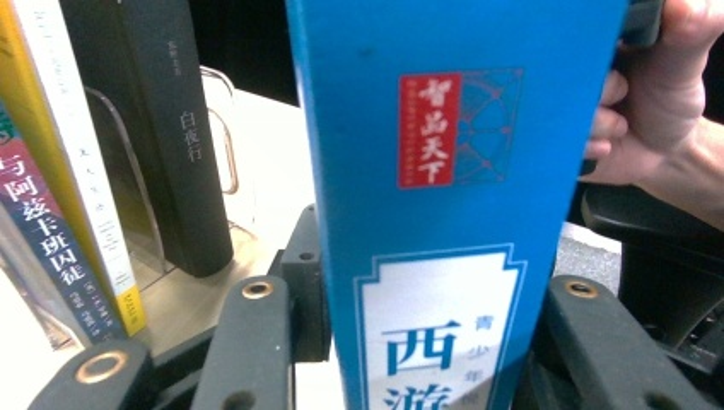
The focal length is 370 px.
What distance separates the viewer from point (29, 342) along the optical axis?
9.37 inches

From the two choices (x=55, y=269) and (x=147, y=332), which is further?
(x=147, y=332)

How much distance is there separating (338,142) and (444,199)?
0.02 metres

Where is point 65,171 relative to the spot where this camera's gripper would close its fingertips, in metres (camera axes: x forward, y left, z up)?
(0.064, 0.153, 0.024)

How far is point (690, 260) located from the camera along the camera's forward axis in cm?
34.5

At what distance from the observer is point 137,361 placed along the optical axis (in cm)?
5.8

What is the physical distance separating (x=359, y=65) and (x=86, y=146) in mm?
195

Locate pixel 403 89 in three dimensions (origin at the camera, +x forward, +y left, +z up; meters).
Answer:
(0.042, -0.005, 0.013)

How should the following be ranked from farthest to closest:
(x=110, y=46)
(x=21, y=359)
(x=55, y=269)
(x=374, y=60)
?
(x=21, y=359)
(x=110, y=46)
(x=55, y=269)
(x=374, y=60)

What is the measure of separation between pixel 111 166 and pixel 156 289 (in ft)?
0.32

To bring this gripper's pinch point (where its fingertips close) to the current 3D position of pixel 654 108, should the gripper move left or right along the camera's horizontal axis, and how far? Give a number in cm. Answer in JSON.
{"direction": "right", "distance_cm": 15.6}

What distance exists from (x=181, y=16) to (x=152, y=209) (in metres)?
0.13

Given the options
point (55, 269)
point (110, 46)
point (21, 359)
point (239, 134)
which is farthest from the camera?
point (239, 134)

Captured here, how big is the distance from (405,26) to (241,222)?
1.142ft

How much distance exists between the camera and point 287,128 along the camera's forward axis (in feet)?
1.80

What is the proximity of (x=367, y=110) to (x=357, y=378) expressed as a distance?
0.160ft

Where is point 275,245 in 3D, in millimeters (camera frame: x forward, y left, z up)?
(344, 80, -37)

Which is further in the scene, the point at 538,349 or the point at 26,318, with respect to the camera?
the point at 26,318

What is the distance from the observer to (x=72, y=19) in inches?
7.97

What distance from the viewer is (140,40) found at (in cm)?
19.4

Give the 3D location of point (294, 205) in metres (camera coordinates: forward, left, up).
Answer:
(0.397, 0.072, -0.001)

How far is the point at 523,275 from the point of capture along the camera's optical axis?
0.191 feet

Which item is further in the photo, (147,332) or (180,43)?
(147,332)

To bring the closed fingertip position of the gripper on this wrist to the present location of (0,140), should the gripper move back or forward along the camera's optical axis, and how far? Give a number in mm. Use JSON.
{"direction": "forward", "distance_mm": 24}

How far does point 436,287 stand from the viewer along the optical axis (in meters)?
0.06

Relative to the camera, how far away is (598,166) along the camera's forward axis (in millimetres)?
241

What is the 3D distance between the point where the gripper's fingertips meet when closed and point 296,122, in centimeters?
48.9
